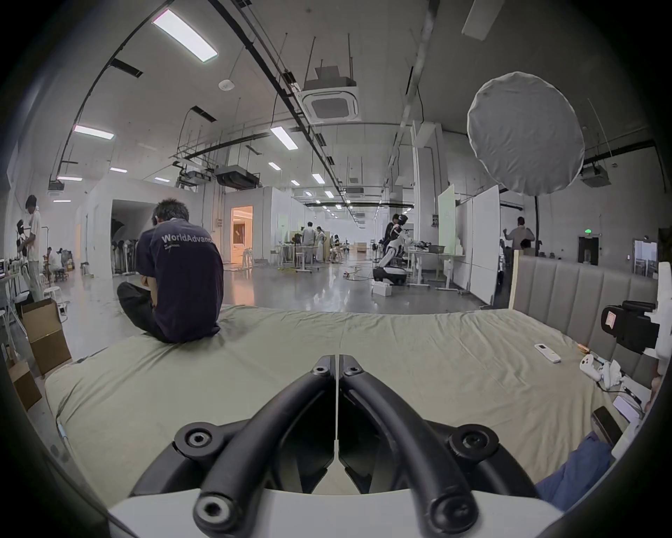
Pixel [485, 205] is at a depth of 248 centimeters.
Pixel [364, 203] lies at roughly 720 centimeters from the camera.
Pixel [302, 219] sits 773 centimeters from the camera.
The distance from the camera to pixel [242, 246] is 723 centimeters.
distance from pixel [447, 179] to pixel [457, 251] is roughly 338 centimeters
